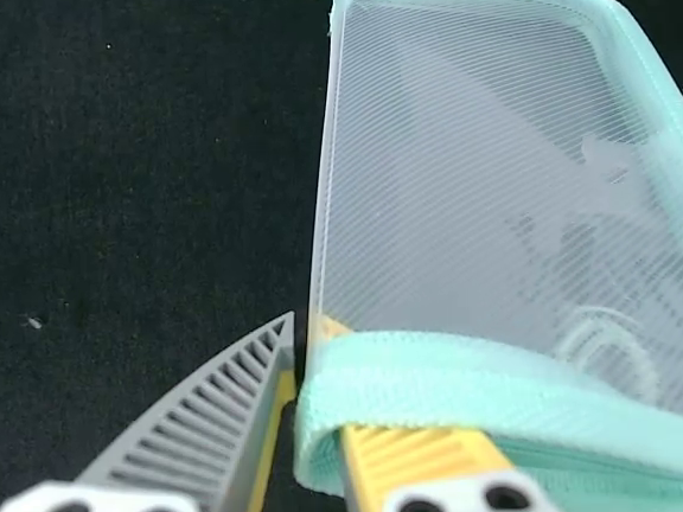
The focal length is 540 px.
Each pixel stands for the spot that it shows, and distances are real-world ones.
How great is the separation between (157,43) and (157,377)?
139 millimetres

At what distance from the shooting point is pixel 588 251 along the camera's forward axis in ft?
0.727

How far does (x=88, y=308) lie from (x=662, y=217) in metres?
0.240

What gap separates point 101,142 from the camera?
22.0 centimetres

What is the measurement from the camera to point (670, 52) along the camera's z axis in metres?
0.235

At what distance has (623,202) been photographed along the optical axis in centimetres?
22.4

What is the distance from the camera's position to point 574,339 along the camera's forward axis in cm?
21.5

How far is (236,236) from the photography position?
22.9 centimetres

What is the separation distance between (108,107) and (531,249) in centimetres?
18.2

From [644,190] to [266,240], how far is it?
0.518ft

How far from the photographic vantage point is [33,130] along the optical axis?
0.218 m

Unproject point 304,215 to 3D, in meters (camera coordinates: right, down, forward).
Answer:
(-0.016, -0.018, 0.232)

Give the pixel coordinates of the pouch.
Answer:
(474, 179)

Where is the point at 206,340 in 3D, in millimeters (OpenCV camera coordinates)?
(-57, 36, 230)

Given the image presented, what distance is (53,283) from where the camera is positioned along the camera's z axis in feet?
0.739
